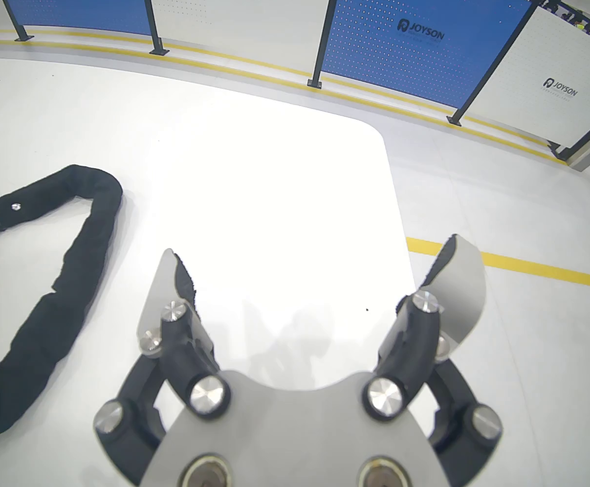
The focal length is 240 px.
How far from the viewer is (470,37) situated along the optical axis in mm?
1684

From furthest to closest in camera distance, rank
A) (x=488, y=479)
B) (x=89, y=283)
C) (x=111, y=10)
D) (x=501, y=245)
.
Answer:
(x=111, y=10)
(x=501, y=245)
(x=488, y=479)
(x=89, y=283)

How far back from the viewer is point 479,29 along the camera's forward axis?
63.88 inches

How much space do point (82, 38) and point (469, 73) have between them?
3720 mm

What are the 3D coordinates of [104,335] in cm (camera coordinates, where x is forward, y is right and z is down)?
(17.8, -14.8, 7.2)

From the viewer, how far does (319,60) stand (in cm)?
202.0

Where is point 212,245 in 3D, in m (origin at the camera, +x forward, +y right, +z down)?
(0.235, -0.082, 0.002)

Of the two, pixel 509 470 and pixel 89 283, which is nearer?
pixel 89 283

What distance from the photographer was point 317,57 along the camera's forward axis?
200.2cm

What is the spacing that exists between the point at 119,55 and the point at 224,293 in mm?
2966

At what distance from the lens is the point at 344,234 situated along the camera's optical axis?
0.27 meters

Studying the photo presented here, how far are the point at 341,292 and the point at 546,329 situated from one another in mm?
1558

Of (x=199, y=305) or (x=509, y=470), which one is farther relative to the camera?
(x=509, y=470)

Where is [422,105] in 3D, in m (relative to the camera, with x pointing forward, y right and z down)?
(2.267, 1.290, -1.394)

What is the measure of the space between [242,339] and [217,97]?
380 millimetres

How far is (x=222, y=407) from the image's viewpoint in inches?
2.22

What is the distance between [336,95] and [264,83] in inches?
26.34

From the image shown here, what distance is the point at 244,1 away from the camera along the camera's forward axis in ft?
5.59

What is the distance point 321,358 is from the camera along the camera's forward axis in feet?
0.64

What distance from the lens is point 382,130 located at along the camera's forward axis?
1.90 m

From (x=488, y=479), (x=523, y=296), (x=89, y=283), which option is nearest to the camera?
(x=89, y=283)

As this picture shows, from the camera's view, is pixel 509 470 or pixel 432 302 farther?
pixel 509 470

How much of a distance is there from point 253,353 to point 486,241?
1695mm
